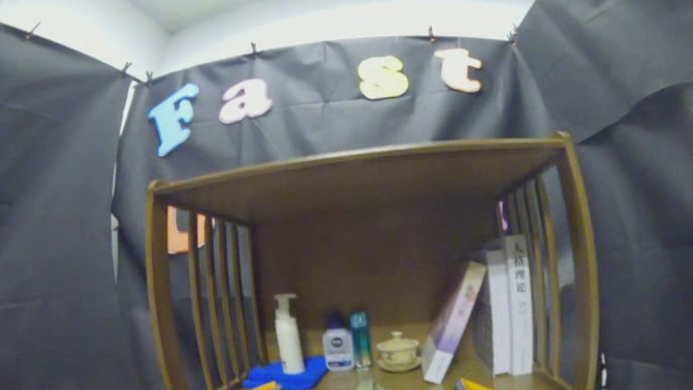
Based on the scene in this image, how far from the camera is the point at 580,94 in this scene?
2.715 ft

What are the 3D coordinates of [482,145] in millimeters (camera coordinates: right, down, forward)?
(148, -68, 345)

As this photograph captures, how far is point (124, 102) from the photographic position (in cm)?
117.2

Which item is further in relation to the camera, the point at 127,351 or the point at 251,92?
the point at 251,92

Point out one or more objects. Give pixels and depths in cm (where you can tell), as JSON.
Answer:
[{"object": "white pump bottle", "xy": [287, 333], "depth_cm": 56.9}, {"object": "blue cloth", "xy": [287, 381]}, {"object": "small bottle", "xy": [337, 345], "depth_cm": 58.3}, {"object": "wooden cabinet", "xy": [373, 177], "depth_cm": 44.2}, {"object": "lidded jar", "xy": [399, 352], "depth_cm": 52.4}]

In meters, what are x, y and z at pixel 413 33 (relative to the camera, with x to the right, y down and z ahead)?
(0.277, -0.866, 1.323)

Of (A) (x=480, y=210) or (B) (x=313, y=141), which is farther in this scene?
(B) (x=313, y=141)

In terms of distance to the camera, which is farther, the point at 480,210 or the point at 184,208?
the point at 480,210

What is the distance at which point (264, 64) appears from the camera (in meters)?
1.30

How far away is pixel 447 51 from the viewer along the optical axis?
123.8 cm

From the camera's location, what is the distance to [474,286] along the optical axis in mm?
470

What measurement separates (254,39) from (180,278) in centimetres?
129.4

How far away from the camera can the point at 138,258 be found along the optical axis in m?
1.06

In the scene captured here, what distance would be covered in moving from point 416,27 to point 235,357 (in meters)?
1.58

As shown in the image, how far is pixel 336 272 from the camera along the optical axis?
0.66 m

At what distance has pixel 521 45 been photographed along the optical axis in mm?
1150

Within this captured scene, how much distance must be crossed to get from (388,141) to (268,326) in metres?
0.78

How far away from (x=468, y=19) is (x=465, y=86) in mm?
574
